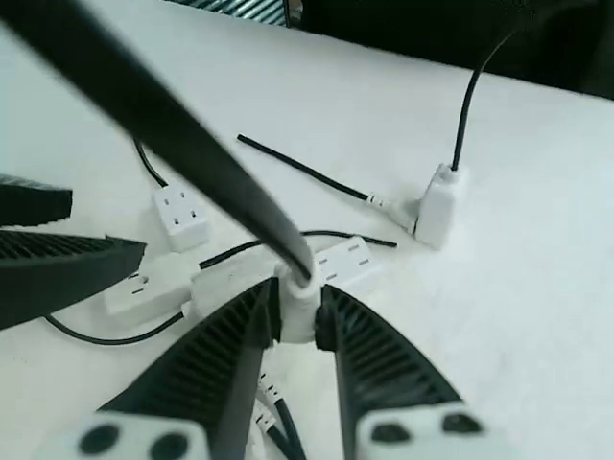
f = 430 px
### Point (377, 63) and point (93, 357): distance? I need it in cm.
I'd say 35.7 centimeters.

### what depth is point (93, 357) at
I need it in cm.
Looks like 24.7 centimeters.

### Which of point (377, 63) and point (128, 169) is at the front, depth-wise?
Point (128, 169) is in front.

